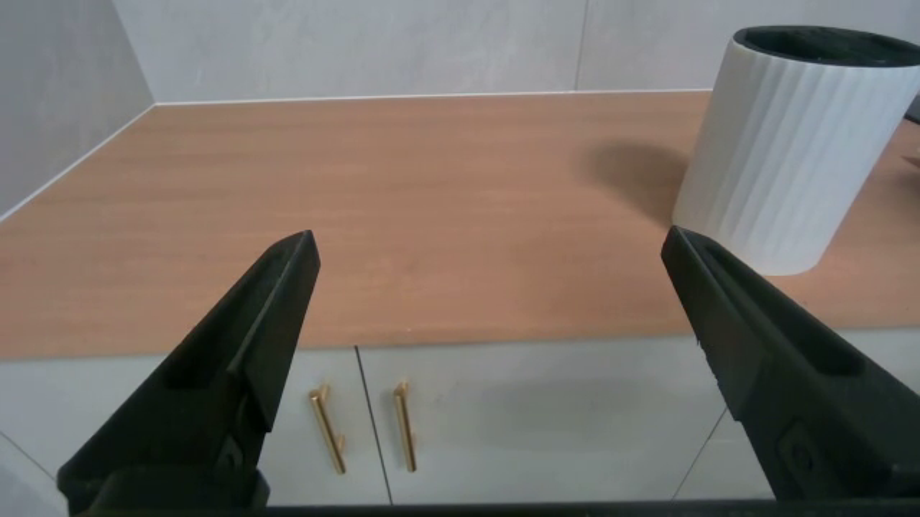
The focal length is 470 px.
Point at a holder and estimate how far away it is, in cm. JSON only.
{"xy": [791, 144], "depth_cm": 38.2}
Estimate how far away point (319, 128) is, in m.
0.761
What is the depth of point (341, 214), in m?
0.540
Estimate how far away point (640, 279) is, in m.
0.445
